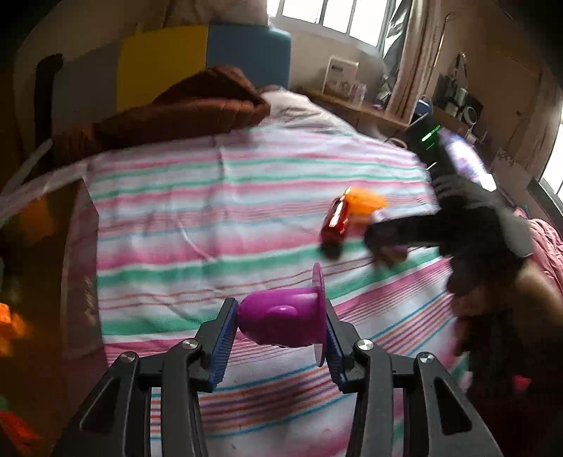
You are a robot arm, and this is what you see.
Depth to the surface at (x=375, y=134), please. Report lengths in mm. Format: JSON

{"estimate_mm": 901}

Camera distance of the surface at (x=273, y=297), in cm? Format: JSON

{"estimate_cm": 10.3}

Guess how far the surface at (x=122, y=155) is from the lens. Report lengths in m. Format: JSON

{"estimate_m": 0.287}

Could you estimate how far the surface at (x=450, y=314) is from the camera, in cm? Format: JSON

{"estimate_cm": 17.5}

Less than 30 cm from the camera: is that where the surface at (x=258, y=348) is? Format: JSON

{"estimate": true}

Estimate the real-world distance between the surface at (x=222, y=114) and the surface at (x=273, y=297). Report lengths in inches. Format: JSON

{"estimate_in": 14.1}

